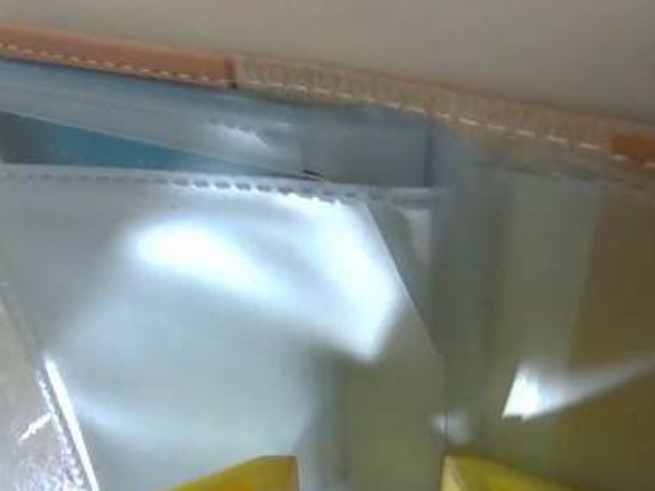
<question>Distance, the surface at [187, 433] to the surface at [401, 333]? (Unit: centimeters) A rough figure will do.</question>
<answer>Going straight from the surface at [187, 433] to the surface at [401, 333] covers 5 cm.</answer>
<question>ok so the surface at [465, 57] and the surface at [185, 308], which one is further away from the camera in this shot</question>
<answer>Of the surface at [465, 57] and the surface at [185, 308], the camera is farther from the surface at [185, 308].</answer>
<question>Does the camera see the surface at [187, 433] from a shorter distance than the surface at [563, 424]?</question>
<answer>no</answer>
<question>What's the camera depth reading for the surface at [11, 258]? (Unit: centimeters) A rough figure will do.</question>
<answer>Looking through the camera, the surface at [11, 258] is about 11 cm away.</answer>
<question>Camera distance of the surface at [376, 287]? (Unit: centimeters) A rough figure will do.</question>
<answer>Along the camera's viewing axis, the surface at [376, 287] is 8 cm out.</answer>
